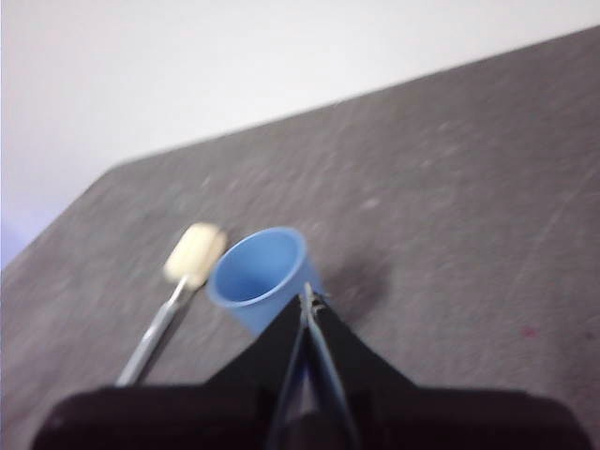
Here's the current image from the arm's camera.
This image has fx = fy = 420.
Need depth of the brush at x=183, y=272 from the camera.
50.4 centimetres

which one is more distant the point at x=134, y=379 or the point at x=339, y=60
the point at x=339, y=60

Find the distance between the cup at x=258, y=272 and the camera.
38.1 centimetres

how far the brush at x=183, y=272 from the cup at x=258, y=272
16.1 centimetres

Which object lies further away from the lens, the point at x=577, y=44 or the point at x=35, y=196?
the point at x=35, y=196

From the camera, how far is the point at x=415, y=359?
33.4 centimetres

